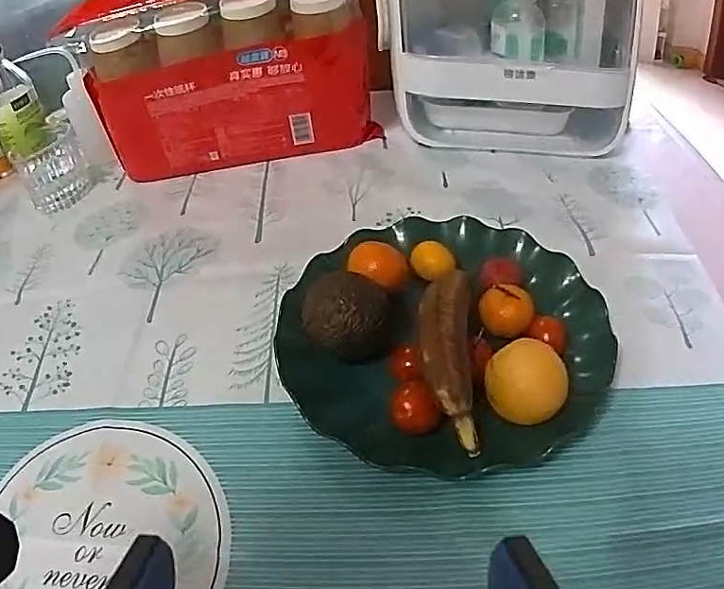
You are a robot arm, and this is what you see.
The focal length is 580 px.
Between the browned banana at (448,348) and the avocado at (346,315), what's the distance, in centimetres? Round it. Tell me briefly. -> I get 7 cm.
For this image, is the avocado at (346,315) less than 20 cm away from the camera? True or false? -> False.
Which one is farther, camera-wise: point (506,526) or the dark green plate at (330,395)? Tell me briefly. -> The dark green plate at (330,395) is deeper.
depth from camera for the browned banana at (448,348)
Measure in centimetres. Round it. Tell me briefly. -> Somewhere near 34 cm.
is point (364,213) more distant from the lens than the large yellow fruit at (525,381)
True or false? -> True.
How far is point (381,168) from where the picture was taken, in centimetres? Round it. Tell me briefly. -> Depth: 60 cm.
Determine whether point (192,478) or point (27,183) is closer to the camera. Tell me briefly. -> The closer one is point (192,478).
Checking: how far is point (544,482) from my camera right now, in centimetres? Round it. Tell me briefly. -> 33 cm or so.
